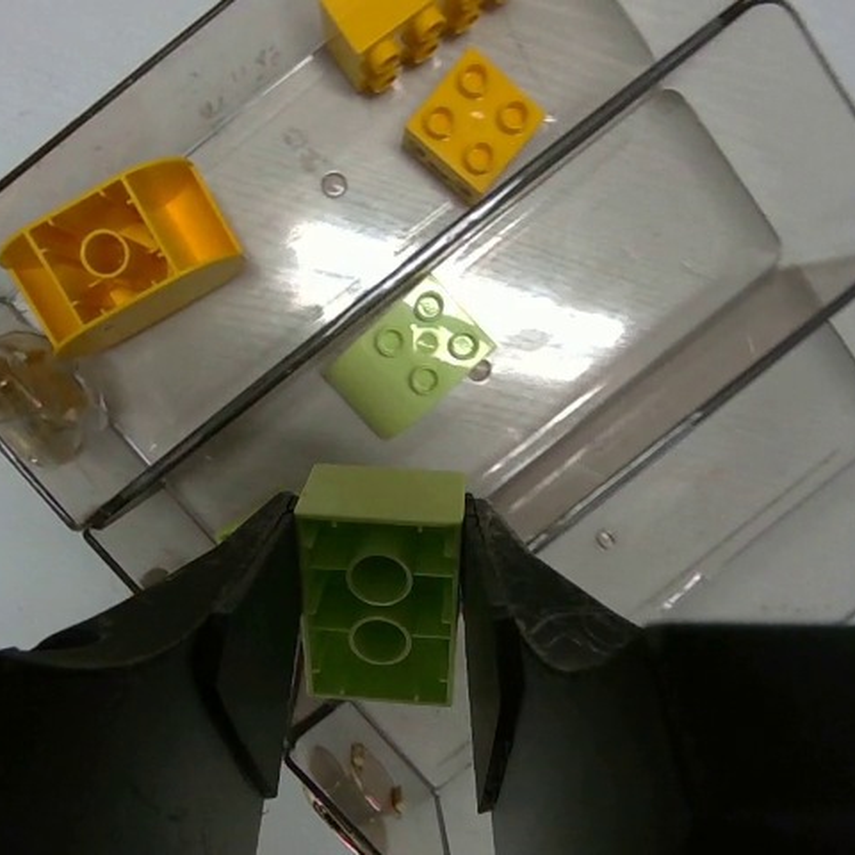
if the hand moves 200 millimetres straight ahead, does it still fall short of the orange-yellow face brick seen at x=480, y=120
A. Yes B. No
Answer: B.
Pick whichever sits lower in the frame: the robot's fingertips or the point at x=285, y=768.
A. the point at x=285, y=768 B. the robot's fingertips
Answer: A.
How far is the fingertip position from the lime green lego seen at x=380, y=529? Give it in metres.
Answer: 0.011 metres
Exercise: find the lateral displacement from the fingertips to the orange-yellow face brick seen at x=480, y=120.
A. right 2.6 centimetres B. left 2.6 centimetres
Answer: A.
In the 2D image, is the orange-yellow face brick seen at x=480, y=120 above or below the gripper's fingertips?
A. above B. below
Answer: A.
